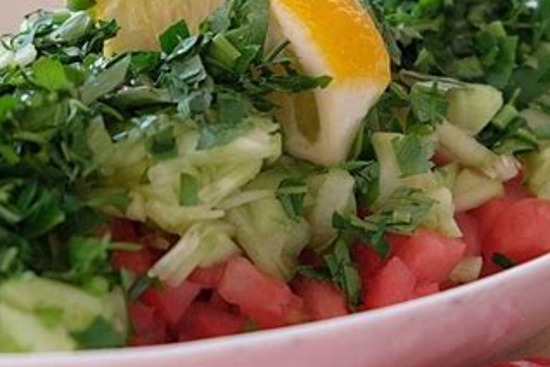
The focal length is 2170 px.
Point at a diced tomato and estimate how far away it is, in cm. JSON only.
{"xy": [258, 295], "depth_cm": 39.9}
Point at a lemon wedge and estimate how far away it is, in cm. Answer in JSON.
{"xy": [294, 14], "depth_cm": 40.9}
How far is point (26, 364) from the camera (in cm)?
35.0
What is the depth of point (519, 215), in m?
0.44
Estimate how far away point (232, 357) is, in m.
0.36
